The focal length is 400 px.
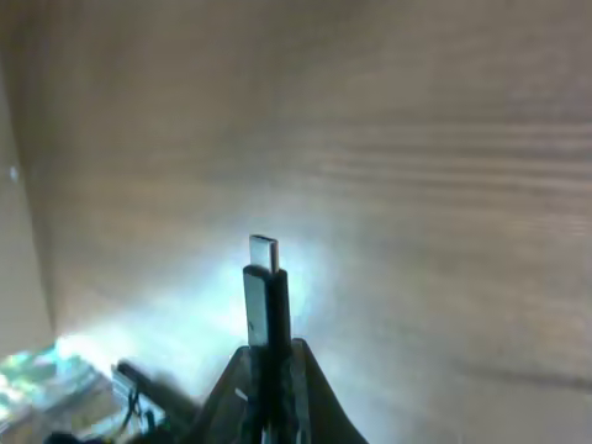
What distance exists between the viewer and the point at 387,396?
0.32 m

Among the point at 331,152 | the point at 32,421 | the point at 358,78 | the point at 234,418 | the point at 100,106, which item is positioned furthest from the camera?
the point at 32,421

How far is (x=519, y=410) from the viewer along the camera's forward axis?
0.26m

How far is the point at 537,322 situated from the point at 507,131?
0.11 meters

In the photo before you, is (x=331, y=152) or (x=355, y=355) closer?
(x=331, y=152)

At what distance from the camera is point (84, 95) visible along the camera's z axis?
56.2 centimetres

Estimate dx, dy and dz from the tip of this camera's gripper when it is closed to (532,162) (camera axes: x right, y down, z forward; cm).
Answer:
(13.7, -6.8, 13.5)

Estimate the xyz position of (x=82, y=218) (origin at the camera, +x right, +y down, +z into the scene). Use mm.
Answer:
(-366, -5, 657)

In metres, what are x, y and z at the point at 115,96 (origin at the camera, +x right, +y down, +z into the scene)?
(-0.238, -0.165, 0.508)

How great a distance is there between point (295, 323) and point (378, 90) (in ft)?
0.71

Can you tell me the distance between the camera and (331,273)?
13.22 inches

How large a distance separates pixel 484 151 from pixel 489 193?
0.03m

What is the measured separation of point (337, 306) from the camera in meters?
0.34

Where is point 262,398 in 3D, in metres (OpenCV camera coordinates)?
(-0.006, 0.031, 0.070)

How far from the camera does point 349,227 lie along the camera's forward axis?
1.034 ft

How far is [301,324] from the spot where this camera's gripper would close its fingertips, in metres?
0.28

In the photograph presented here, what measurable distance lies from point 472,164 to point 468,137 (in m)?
0.02

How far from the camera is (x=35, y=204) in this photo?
80.7 cm

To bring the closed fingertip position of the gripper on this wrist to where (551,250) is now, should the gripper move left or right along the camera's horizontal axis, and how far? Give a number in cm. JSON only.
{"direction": "right", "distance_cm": 15.0}

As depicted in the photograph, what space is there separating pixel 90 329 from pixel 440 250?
2.294ft

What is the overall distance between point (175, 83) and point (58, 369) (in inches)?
95.89

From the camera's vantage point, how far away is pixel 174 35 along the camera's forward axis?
40.5 centimetres

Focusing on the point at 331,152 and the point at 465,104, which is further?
the point at 331,152

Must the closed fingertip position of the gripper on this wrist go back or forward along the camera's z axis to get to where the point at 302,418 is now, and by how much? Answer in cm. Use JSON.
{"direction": "back", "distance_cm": 3.0}

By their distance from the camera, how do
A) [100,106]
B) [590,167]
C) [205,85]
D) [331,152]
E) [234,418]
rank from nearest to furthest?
[234,418] → [590,167] → [331,152] → [205,85] → [100,106]

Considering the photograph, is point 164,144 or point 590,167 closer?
point 590,167

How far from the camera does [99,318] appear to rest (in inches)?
27.40
